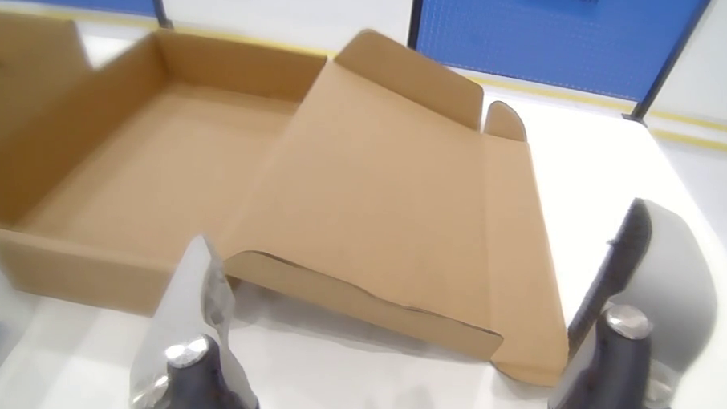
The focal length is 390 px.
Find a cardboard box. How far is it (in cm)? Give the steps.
Location: (351, 185)
Edges: (20, 130), (542, 223)
Size in pixels = √((542 − 20)² + (223 − 130)²) = 530 px
Actual size ≈ 48.4 cm
Distance from the camera = focal length × actual size ÷ size in pixels = 390 × 48.4 ÷ 530 = 35.6 cm
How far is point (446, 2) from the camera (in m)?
2.066
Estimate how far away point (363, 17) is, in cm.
215.4
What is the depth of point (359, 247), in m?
0.298
